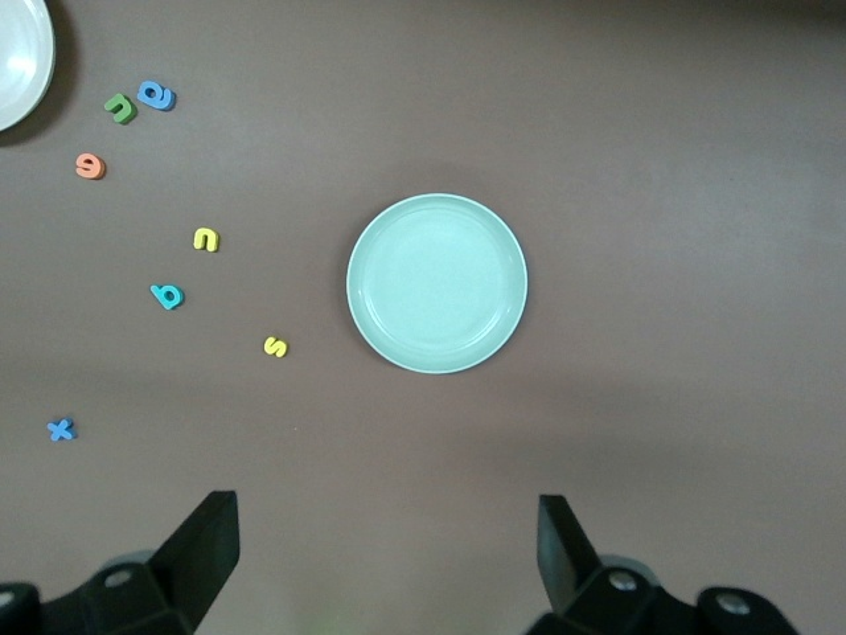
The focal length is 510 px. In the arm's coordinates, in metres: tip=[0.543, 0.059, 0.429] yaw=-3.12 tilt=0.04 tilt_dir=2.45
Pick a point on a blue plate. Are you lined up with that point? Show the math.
Blue plate: pixel (436, 274)
Spot straight below the gripper: (403, 320)
Error right in the picture ≈ 0.039 m
Error up in the picture ≈ 0.051 m
Picture right, in the arm's axes = (cos(yaw), sin(yaw)) = (cos(-3.12), sin(-3.12)) = (-1.000, -0.022)
Picture up, in the arm's axes = (-sin(yaw), cos(yaw)) = (0.022, -1.000)
Move = error right × picture right + error up × picture up = 0.039 × (-1.000, -0.022) + 0.051 × (0.022, -1.000) = (-0.038, -0.052) m
Target = tip + move = (0.543, 0.059) + (-0.038, -0.052) = (0.505, 0.007) m
Length of the move = √((-0.038)² + (-0.052)²) = 0.064 m
Lined up (within 0.02 m)? 0.064 ≥ 0.02, so no
